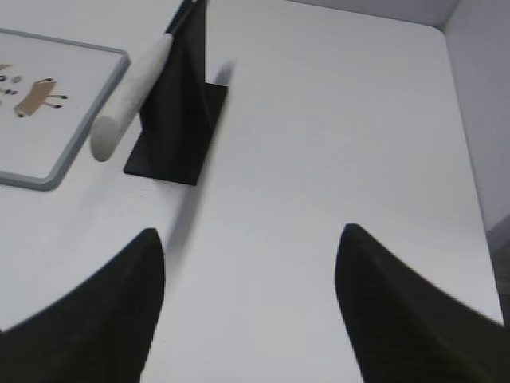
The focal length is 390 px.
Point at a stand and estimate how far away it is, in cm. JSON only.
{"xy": [175, 111], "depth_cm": 37.5}
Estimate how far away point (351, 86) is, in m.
0.519
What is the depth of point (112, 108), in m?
0.259
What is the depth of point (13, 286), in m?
0.332
